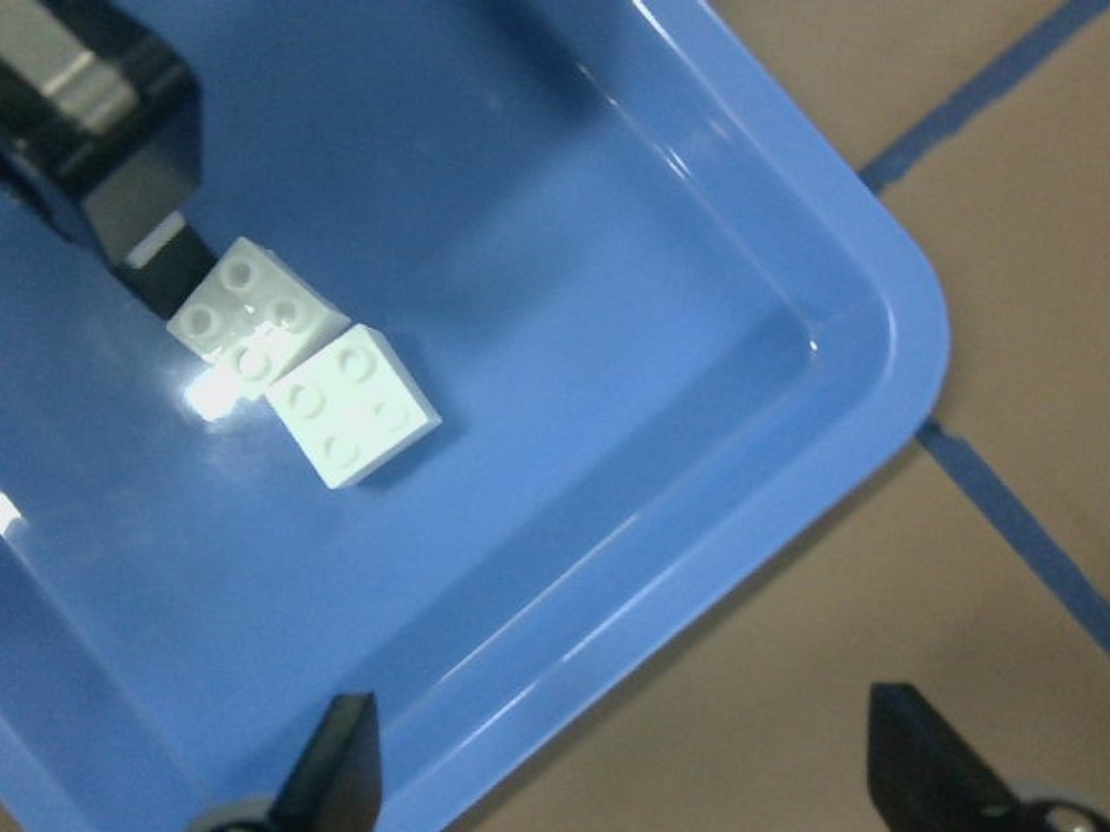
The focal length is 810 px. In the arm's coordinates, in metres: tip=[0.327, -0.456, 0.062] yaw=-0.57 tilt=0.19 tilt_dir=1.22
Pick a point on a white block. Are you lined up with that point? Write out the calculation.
White block: at (352, 406)
Where the gripper would land: (614, 666)
Gap right in the picture ≈ -0.065 m
Gap up in the picture ≈ 0.065 m
Picture right, in the arm's axes = (cos(yaw), sin(yaw)) = (cos(-0.57), sin(-0.57)) = (0.842, -0.540)
Picture up, in the arm's axes = (-sin(yaw), cos(yaw)) = (0.540, 0.842)
Move = gap right × picture right + gap up × picture up = -0.065 × (0.842, -0.540) + 0.065 × (0.540, 0.842) = (-0.020, 0.090) m
Goal = tip + move = (0.327, -0.456) + (-0.020, 0.090) = (0.307, -0.366) m
Distance to move = √((-0.020)² + 0.090²) = 0.092 m
Lined up (within 0.02 m)? 0.092 ≥ 0.02, so no
